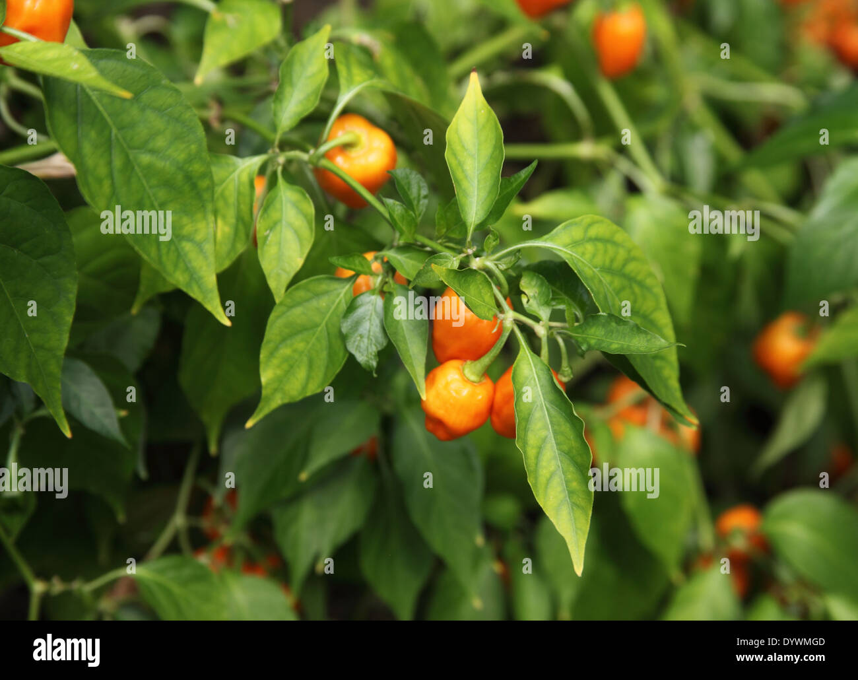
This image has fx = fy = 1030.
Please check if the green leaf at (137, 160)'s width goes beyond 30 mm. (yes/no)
yes
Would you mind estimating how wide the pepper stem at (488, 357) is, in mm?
4 mm
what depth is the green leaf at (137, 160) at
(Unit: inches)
13.6 in
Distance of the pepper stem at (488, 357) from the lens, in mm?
350 mm
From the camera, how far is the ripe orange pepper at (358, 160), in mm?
391 mm
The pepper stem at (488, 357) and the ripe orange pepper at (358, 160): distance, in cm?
9.7 cm
